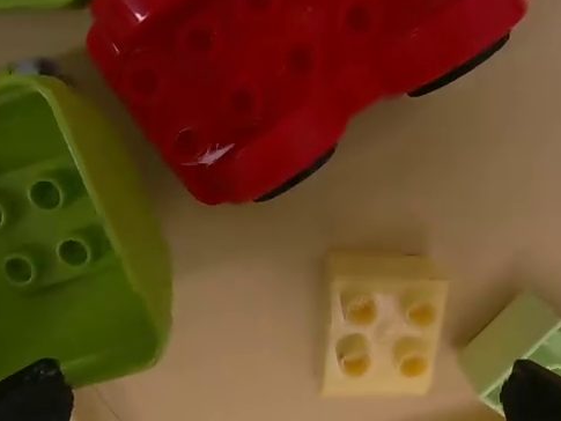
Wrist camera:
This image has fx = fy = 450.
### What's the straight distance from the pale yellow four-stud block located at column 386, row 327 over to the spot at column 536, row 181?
6.4cm

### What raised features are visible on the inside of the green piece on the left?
The inside of the green piece has round, hollow-topped studs.

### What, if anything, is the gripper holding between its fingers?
Nothing

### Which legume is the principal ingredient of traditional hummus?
Chickpeas

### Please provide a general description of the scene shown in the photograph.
Several plastic toy building pieces lie on a plain beige surface. A glossy red piece with dark parts along its lower edge is at the top, a green container-like piece is on the left, and a pale yellow block and a pale green piece are towards the lower right. Two dark gripper tips are visible in the bottom corners.

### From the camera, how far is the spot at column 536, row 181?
13.5cm

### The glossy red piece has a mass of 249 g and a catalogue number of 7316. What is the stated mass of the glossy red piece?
The stated mass of the glossy red piece is 249 g.

